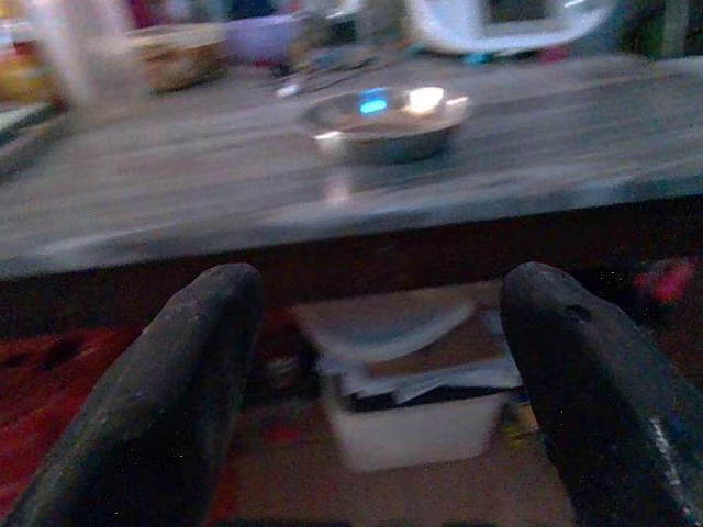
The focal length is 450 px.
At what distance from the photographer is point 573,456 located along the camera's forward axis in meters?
0.072

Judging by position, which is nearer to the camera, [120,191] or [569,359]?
[569,359]

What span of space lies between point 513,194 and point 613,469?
0.236 meters

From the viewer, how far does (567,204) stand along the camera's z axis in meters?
0.283

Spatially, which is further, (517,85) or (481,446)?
(481,446)

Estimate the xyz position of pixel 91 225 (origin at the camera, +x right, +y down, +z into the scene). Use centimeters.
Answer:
(-16.8, -2.4, 28.4)

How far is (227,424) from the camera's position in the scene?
0.081 m

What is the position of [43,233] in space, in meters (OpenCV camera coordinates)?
(-0.196, -0.019, 0.280)

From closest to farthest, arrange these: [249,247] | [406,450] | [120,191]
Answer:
[249,247]
[120,191]
[406,450]

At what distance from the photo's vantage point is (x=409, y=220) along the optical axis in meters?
0.279

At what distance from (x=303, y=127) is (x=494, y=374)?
22.74 inches

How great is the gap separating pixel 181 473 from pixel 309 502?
36.26 inches

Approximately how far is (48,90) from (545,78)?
596 mm

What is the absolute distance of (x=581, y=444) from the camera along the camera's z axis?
6.9cm

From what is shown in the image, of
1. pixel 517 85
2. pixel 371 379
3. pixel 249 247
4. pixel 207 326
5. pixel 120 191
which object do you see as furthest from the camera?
pixel 371 379

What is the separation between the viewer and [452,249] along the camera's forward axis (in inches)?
11.61

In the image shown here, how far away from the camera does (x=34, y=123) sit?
18.63 inches

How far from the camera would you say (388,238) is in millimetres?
284

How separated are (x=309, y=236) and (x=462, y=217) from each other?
3.81 inches

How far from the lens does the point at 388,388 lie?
75.0 cm

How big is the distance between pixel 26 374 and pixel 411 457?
26.48 inches

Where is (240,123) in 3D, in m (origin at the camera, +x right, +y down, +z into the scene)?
(-0.115, -0.141, 0.449)
